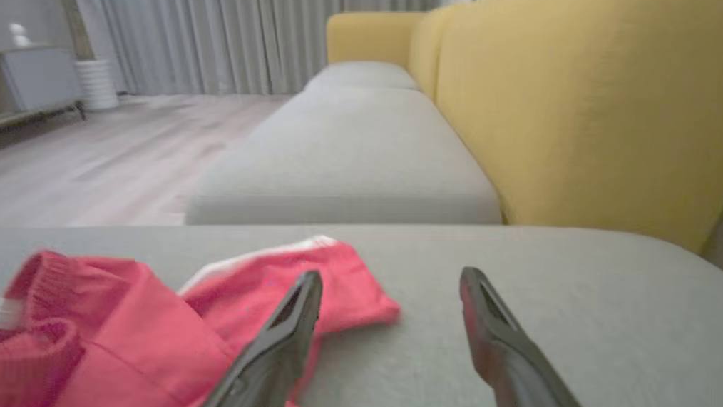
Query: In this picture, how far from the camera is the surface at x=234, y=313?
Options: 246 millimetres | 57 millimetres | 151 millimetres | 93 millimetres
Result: 246 millimetres
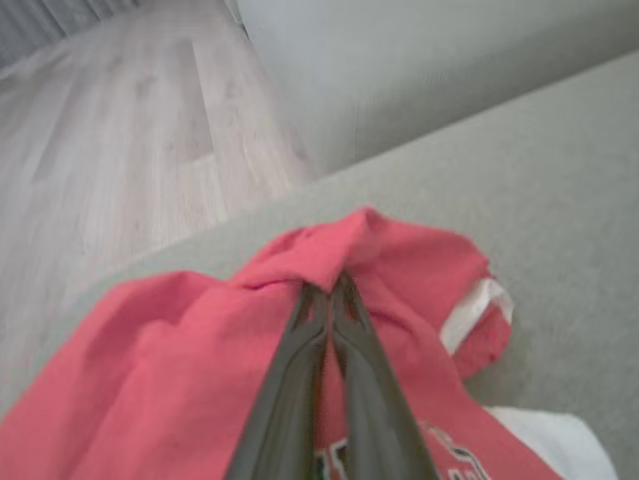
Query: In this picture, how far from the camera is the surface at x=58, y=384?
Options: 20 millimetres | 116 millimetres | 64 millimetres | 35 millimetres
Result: 116 millimetres
